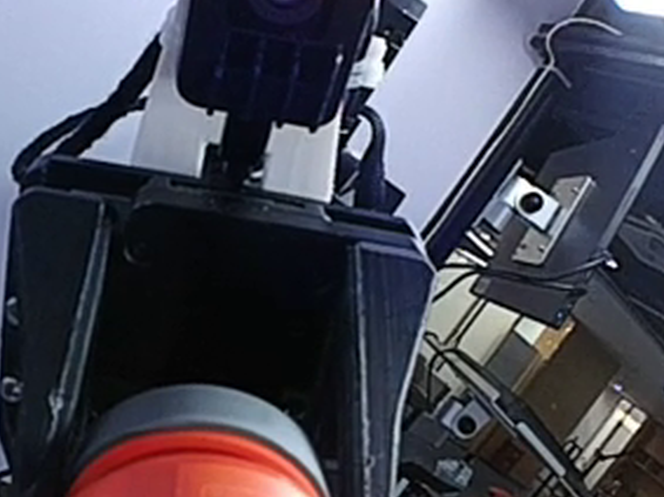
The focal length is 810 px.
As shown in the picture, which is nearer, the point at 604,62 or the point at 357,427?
the point at 357,427

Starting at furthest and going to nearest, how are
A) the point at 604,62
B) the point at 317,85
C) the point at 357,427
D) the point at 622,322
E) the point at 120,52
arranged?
the point at 622,322 → the point at 604,62 → the point at 120,52 → the point at 317,85 → the point at 357,427

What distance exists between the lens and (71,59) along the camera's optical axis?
2.212ft

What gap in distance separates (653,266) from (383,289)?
603.6cm

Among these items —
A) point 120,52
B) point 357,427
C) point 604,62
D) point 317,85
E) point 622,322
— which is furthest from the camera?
point 622,322

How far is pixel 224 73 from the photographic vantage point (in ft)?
0.554

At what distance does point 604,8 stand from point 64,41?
558 millimetres

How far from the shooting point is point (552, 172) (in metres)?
0.901

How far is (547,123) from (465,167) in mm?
112

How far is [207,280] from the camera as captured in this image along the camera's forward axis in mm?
188

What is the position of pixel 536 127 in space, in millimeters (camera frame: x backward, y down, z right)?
(-881, -135, 230)

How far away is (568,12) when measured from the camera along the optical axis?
2.853ft

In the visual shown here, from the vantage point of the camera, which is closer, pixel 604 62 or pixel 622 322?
pixel 604 62

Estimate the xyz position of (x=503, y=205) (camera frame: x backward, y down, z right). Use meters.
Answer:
(-0.890, -0.049, 0.192)

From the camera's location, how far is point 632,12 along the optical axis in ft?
2.314

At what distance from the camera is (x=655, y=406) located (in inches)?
214.43

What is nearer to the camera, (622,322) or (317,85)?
(317,85)

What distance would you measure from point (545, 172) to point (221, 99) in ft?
2.557

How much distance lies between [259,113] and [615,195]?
0.669m

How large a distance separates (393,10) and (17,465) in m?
0.185

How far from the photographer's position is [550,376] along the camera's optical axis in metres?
5.435

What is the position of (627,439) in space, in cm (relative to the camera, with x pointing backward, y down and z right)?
(-522.3, 125.8, 207.2)

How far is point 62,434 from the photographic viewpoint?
0.128 meters
